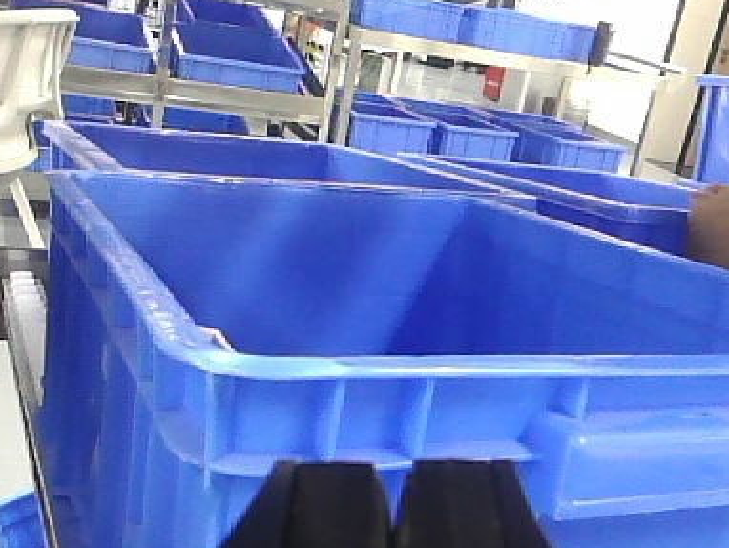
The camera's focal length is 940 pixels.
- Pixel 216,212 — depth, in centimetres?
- approximately 65.4 centimetres
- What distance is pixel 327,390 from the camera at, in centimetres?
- approximately 26.1 centimetres
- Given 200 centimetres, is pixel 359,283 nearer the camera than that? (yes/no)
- yes
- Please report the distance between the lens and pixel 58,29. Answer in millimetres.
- approximately 2309 millimetres
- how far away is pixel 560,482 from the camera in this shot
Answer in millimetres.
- approximately 286 millimetres
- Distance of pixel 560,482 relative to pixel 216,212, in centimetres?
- approximately 41.6 centimetres
